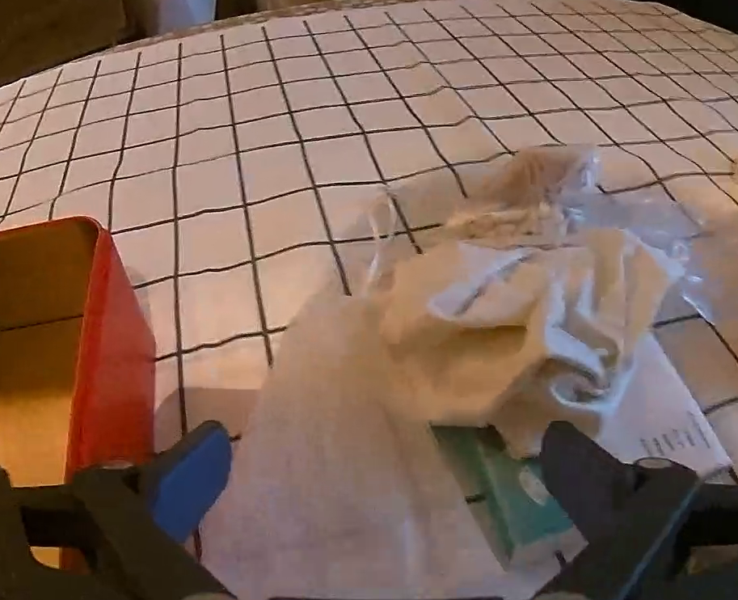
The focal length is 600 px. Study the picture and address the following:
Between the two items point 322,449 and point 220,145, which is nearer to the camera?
point 322,449

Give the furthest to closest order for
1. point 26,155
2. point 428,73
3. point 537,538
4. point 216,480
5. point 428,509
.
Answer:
point 428,73 → point 26,155 → point 428,509 → point 537,538 → point 216,480

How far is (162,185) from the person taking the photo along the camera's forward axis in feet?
1.101

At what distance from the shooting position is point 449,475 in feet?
0.669

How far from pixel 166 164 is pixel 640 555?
0.346 m

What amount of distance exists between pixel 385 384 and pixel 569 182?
0.135m

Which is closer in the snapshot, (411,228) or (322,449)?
(322,449)

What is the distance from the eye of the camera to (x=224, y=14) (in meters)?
1.752

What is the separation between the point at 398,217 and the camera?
305 millimetres

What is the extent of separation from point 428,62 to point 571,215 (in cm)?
23.4

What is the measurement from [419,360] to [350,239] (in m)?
0.103

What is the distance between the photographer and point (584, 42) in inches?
18.86

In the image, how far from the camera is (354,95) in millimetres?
404

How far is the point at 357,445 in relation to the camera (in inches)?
8.42

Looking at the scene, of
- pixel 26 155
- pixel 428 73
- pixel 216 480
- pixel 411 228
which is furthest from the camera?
pixel 428 73

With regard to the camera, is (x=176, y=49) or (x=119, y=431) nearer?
(x=119, y=431)

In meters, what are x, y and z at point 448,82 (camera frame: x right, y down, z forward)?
(0.057, -0.156, 0.415)

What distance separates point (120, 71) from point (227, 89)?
0.403 ft

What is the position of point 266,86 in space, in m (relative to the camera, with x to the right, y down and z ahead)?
(-0.076, -0.156, 0.421)

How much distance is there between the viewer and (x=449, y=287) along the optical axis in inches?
8.25

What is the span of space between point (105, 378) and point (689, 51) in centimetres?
55.0

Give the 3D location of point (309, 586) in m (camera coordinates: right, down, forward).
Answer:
(-0.019, 0.091, 0.177)

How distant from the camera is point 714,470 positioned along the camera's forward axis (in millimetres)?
176
